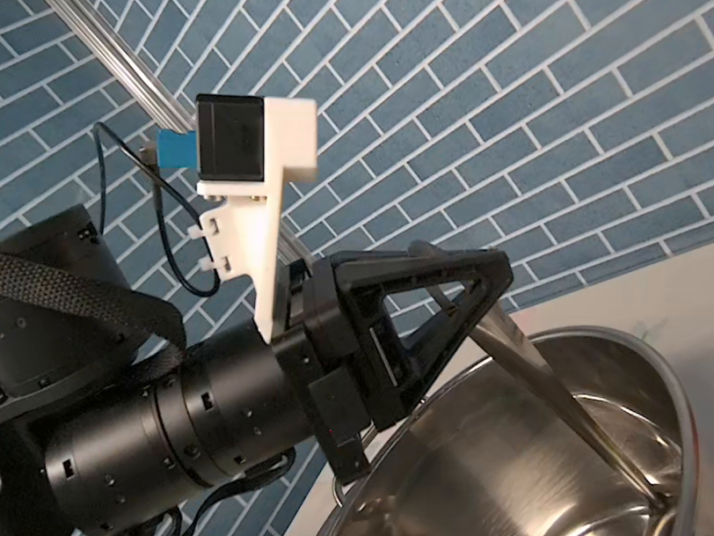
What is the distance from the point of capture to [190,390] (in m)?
0.252

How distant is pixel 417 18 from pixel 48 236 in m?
0.551

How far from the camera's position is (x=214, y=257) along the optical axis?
25.3 cm

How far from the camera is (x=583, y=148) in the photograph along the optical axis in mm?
684

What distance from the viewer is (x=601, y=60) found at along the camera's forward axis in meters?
0.610

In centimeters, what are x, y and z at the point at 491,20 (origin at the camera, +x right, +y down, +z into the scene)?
(15.4, -25.9, 64.4)

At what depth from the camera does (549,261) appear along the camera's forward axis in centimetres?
81.2

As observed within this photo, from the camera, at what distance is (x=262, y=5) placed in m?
0.795

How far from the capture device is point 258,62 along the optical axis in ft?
2.814

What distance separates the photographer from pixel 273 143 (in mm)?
238

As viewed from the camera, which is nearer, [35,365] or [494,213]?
[35,365]

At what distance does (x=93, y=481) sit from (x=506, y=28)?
57.9 centimetres

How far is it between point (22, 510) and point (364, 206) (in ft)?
2.334

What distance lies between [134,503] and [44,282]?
9.0cm

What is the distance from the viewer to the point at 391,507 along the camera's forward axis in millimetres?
449

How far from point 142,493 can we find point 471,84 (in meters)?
0.587

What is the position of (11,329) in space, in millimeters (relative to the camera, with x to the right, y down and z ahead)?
(-131, 22, 246)

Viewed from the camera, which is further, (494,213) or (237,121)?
(494,213)

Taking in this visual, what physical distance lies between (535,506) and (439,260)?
0.934 ft

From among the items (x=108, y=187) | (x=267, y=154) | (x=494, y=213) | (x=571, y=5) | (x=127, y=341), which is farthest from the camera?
(x=108, y=187)

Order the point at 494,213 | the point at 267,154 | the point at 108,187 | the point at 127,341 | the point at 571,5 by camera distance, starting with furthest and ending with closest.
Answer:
the point at 108,187
the point at 494,213
the point at 571,5
the point at 127,341
the point at 267,154

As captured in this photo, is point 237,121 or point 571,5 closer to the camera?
point 237,121

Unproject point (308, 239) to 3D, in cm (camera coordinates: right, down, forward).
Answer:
(-7.7, -4.7, 104.7)
